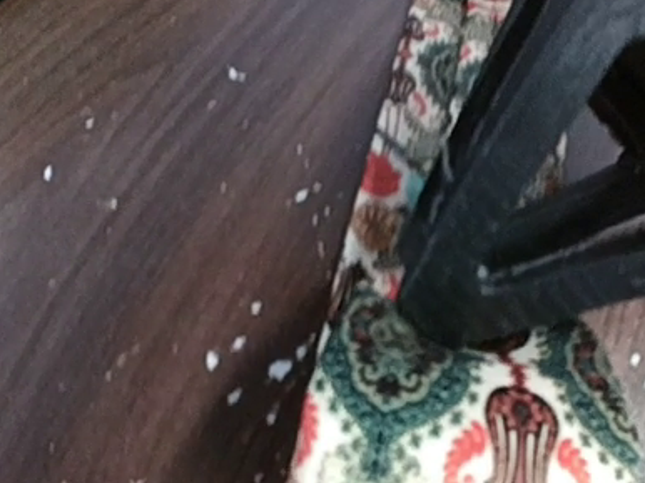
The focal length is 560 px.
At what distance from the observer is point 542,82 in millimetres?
75

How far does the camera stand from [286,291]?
135mm

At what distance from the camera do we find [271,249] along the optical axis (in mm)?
141

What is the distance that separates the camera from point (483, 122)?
0.291 feet

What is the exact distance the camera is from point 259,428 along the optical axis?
11.5 centimetres

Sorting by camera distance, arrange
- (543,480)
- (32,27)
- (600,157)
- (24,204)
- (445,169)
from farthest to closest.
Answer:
1. (32,27)
2. (600,157)
3. (24,204)
4. (445,169)
5. (543,480)

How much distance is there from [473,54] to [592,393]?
0.450ft

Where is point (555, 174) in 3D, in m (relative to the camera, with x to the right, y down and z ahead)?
(0.070, -0.022, 0.160)

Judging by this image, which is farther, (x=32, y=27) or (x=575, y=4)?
(x=32, y=27)

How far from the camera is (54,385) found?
4.63 inches

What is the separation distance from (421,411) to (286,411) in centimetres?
5.4

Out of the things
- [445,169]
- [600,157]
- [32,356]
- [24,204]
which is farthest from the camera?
[600,157]

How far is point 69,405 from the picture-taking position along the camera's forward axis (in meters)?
0.115

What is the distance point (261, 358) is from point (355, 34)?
12.7 cm

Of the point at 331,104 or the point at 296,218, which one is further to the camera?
the point at 331,104

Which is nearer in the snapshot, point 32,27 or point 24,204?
point 24,204

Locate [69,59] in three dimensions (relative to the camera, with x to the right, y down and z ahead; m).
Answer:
(-0.091, -0.066, 0.182)

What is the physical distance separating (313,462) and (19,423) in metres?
0.083

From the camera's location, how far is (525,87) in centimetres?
7.7

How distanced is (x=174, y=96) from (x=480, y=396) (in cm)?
13.9

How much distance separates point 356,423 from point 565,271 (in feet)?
0.148

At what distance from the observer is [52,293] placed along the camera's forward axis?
0.429 feet

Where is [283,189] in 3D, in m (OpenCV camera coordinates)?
(-0.011, -0.014, 0.152)
